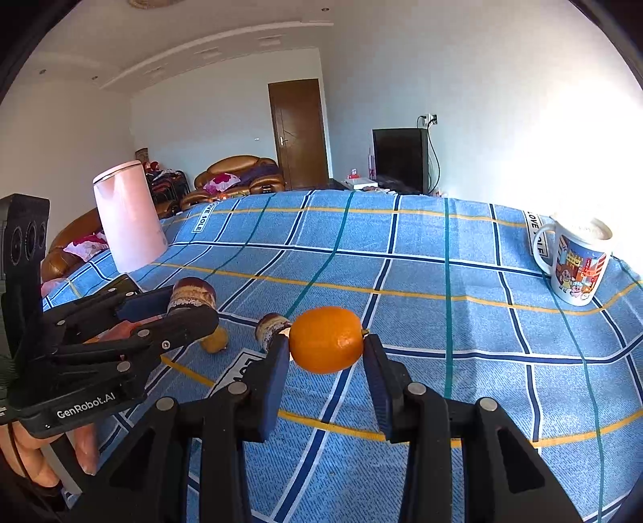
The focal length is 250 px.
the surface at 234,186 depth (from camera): 10 feet.
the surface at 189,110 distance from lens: 10 feet.
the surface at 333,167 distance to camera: 13 feet.
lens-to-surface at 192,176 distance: 12 feet.
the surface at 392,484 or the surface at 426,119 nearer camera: The surface at 392,484.
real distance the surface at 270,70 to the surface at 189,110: 5 feet.
